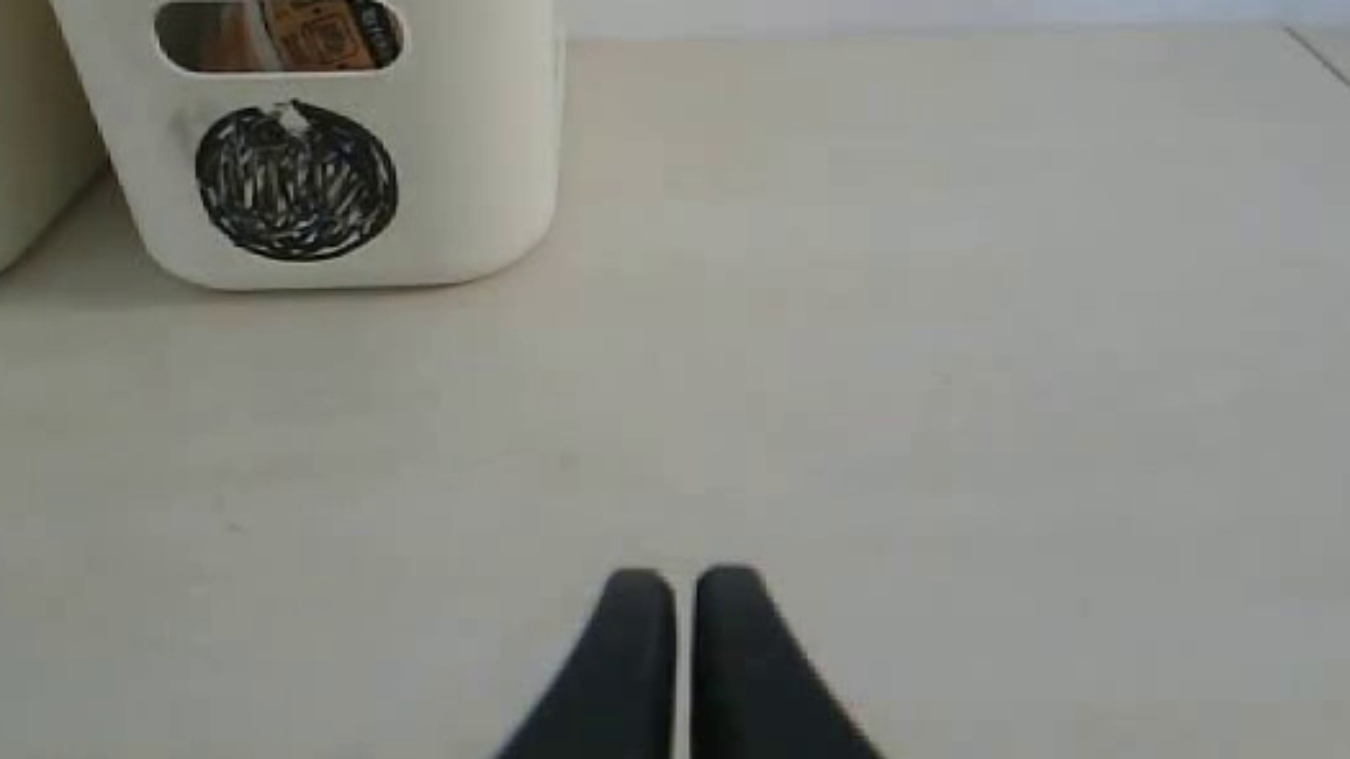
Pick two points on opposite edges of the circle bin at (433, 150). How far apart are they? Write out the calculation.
Real size: about 16.2 cm
Edge pixels: (63, 21), (561, 21)
Apparent size = 561 - 63 = 498 px
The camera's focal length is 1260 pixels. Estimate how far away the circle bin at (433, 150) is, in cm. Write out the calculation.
Distance from the camera = focal length * real size / apparent size = 1260 * 16.2 / 498 = 41.0 cm
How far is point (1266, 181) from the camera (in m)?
0.550
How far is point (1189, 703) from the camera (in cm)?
32.8
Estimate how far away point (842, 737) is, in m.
0.087
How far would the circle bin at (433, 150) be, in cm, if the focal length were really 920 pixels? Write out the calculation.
Distance from the camera = focal length * real size / apparent size = 920 * 16.2 / 498 = 29.9 cm
